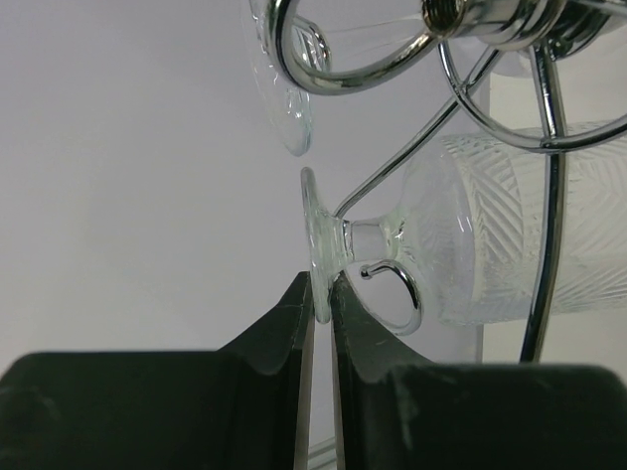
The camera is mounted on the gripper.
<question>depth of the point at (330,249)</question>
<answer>13.5 cm.</answer>
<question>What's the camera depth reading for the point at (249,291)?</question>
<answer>51.9 cm.</answer>
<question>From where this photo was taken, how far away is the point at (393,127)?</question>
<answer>50.4 cm.</answer>
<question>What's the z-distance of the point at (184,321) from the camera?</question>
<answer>50.2 cm.</answer>
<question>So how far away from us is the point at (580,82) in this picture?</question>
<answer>37.9 cm.</answer>
